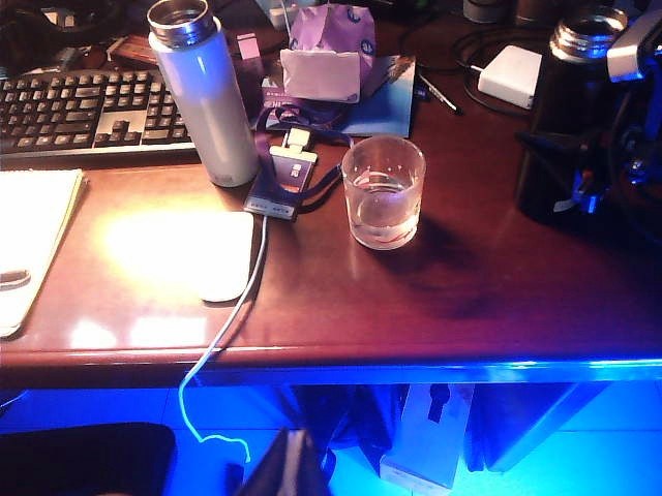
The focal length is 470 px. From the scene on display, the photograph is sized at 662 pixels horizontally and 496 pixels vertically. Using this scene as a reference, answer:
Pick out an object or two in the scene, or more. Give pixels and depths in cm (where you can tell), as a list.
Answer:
- white mouse (226, 268): 48.6 cm
- open-topped thermos (565, 91): 37.7 cm
- glass cup (383, 193)

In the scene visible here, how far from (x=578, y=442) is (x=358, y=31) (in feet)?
3.700

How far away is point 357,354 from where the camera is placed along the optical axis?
434 millimetres

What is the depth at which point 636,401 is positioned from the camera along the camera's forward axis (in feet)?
4.073

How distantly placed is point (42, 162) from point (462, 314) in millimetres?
543

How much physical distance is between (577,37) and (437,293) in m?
0.244

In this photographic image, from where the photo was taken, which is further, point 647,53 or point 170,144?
point 170,144

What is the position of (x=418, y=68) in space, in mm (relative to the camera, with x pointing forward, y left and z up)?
(657, -109, 252)

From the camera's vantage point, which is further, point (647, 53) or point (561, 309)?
point (561, 309)

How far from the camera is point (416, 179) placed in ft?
1.472

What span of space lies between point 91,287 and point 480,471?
3.426ft

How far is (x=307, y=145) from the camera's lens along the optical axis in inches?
23.24

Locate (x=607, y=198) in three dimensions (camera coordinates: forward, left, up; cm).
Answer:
(51.4, -29.2, 5.5)

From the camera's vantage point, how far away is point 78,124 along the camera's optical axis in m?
0.606

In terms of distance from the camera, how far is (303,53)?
559 millimetres

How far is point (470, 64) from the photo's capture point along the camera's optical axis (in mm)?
658

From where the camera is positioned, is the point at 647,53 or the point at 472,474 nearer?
the point at 647,53

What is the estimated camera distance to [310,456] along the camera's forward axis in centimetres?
8.6
